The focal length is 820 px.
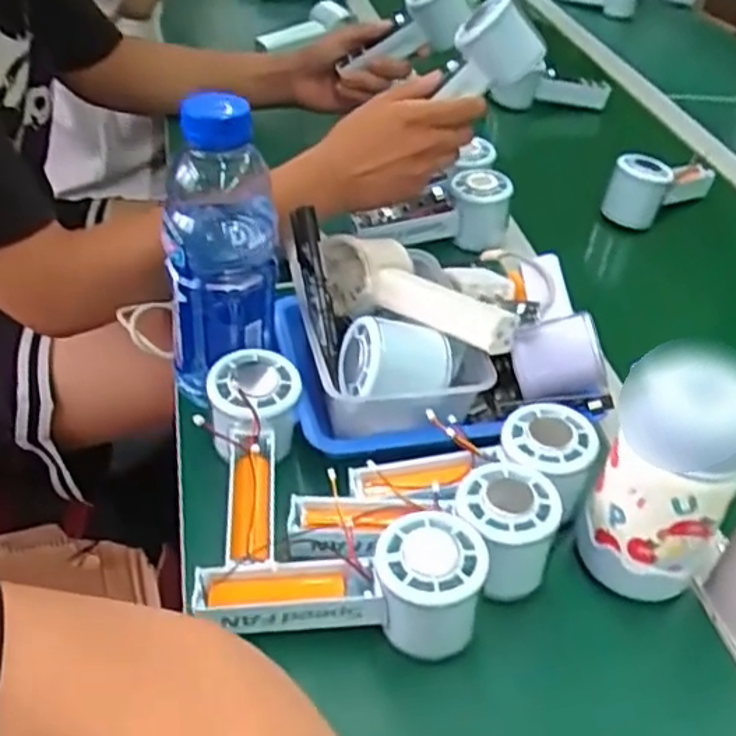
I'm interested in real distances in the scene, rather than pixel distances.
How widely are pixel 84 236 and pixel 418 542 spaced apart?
1.169 ft

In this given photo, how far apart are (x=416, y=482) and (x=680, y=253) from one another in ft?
1.829

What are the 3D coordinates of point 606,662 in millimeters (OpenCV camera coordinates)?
(142, 175, 484)

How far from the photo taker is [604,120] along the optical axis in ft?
3.841

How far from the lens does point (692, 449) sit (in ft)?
1.322

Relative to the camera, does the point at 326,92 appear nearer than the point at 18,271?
No

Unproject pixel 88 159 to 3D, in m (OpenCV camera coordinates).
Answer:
(-0.379, -0.282, 1.116)

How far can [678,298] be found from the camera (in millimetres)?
953

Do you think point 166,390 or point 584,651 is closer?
point 584,651

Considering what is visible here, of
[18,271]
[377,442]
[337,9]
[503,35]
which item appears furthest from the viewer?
[337,9]

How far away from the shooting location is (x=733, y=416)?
1.277 ft

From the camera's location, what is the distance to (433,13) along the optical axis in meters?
0.929

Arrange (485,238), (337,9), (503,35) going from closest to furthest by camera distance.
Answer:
(503,35) → (485,238) → (337,9)

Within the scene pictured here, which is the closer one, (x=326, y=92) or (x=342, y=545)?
(x=342, y=545)

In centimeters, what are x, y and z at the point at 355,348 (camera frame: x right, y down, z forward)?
(-0.8, -1.2, 51.9)

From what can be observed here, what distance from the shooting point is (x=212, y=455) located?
22.92 inches

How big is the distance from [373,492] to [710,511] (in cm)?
18.5

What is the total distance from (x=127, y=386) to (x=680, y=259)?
60.6 cm

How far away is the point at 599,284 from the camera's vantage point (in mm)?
902

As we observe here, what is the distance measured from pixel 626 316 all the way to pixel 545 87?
39.4 centimetres

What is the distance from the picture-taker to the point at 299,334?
24.97 inches

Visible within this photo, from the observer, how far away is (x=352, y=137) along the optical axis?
2.205ft

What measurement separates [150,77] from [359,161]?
0.352 meters
